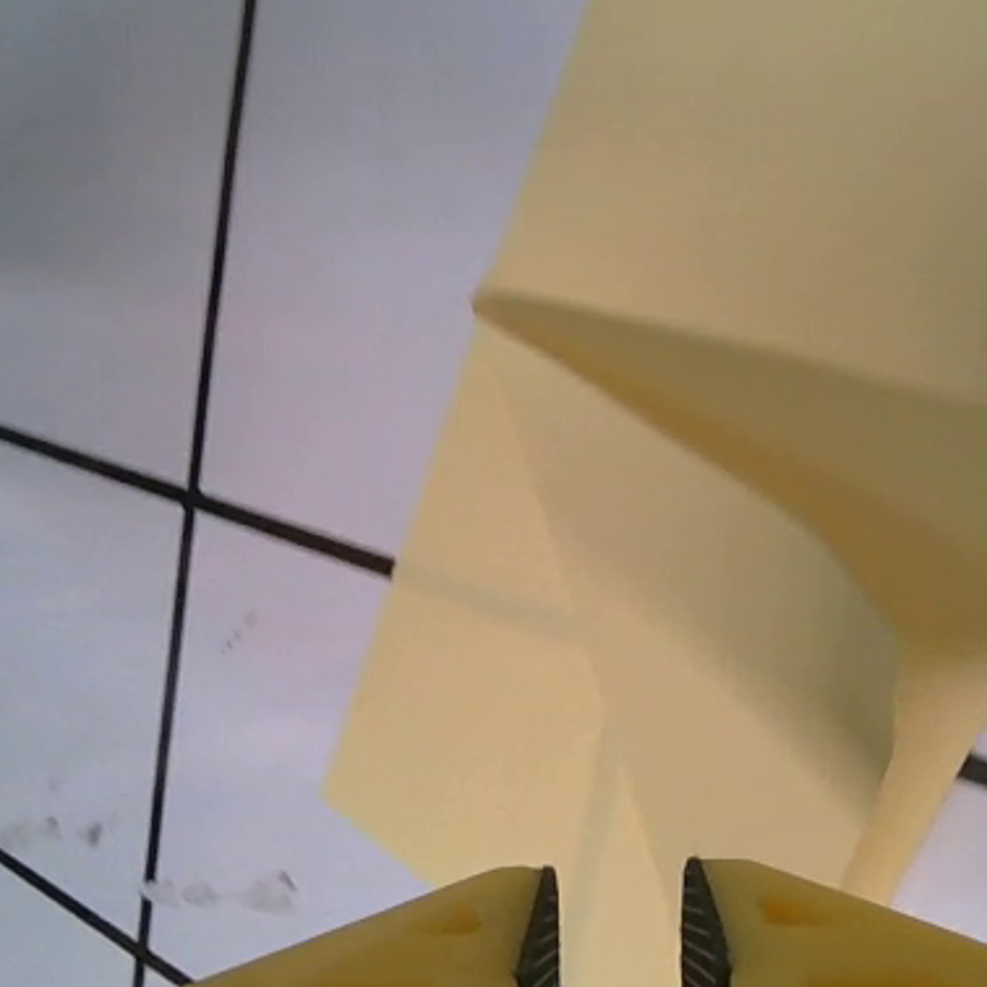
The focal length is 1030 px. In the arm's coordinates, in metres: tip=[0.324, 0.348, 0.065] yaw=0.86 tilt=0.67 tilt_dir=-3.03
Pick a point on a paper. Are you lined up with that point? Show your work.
Paper: at (810, 421)
Spot straight below the gripper: (823, 772)
Gap right in the image ≈ -0.001 m
Gap up in the image ≈ 0.047 m
Image right, in the arm's axes = (cos(yaw), sin(yaw)) = (cos(0.86), sin(0.86)) = (0.652, 0.758)
Image up, in the arm's axes = (-sin(yaw), cos(yaw)) = (-0.758, 0.652)
Move = gap right × image right + gap up × image up = -0.001 × (0.652, 0.758) + 0.047 × (-0.758, 0.652) = (-0.036, 0.030) m
New position = tip + move = (0.324, 0.348) + (-0.036, 0.030) = (0.288, 0.378) m
Length of the move = √((-0.036)² + 0.030²) = 0.047 m
Lined up (within 0.02 m)? 0.047 ≥ 0.02, so no
